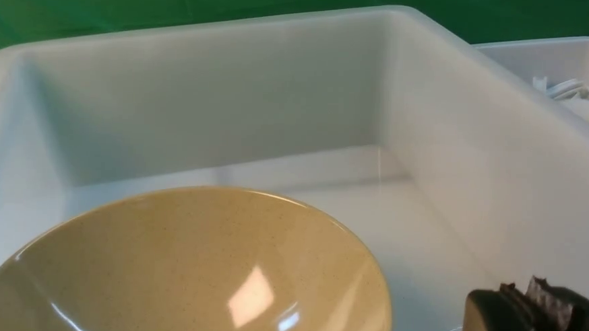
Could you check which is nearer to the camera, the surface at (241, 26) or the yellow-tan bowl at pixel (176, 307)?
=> The yellow-tan bowl at pixel (176, 307).
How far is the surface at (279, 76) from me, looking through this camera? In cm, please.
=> Approximately 60.3 centimeters.
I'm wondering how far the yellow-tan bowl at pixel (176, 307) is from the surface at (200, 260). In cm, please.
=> Approximately 3.6 centimeters.
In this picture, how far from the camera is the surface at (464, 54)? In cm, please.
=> Approximately 49.6 centimeters.
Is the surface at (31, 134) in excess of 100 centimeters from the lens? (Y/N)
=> N.
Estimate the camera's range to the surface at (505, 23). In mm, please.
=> Approximately 708 millimeters.
